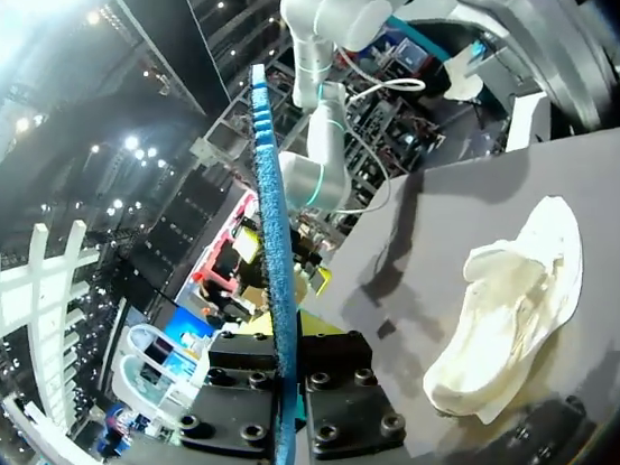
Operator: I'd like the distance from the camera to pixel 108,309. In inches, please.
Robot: 213.4in
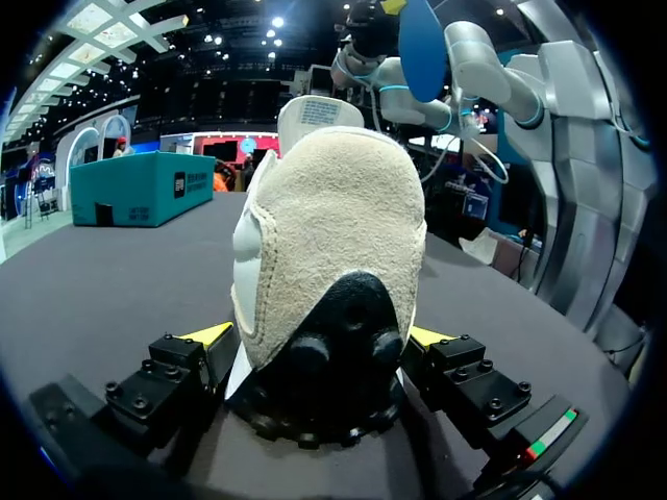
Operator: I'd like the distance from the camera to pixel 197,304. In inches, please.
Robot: 6.1in
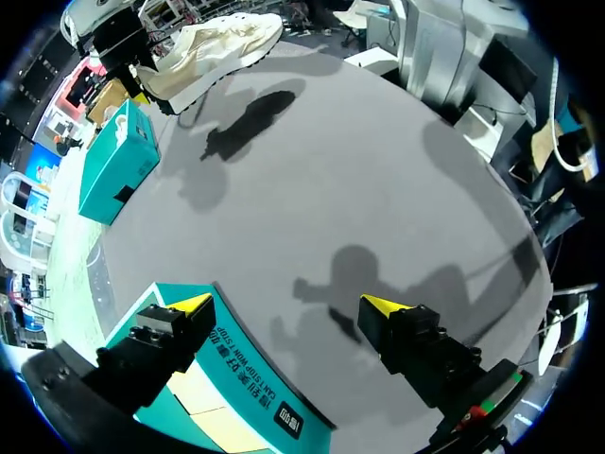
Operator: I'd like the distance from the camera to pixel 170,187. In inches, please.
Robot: 16.4in
